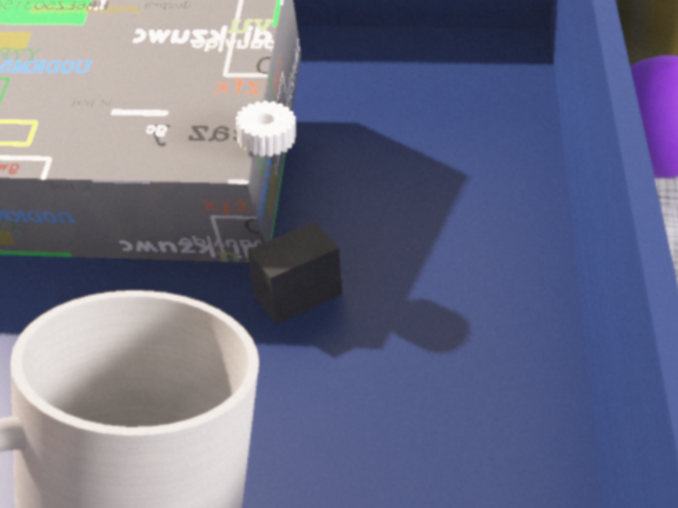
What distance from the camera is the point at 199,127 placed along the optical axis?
0.47 meters

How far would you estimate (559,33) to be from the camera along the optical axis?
1.980 ft

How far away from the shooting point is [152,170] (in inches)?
18.21

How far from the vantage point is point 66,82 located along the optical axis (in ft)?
1.64

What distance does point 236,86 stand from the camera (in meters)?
0.49

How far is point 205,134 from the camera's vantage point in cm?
47.3

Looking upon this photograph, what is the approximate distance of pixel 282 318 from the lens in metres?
0.47

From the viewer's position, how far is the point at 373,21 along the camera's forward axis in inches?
26.87

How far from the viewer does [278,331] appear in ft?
1.54
